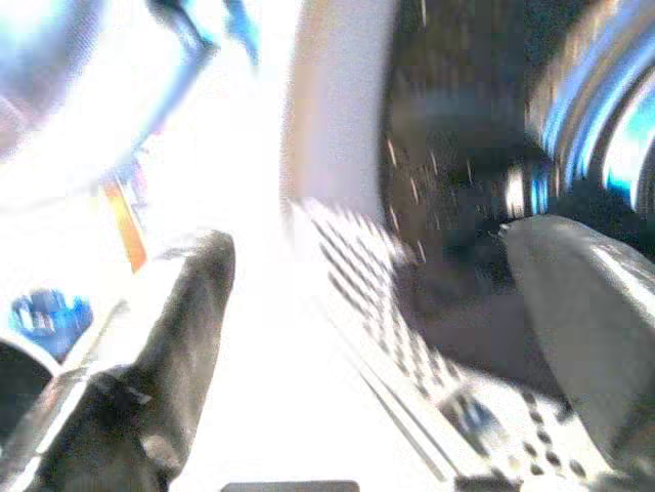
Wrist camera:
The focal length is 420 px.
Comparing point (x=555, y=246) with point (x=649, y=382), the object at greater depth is point (x=555, y=246).
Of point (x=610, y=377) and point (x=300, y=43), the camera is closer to point (x=610, y=377).
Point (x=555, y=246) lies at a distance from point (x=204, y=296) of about 6.9 cm.
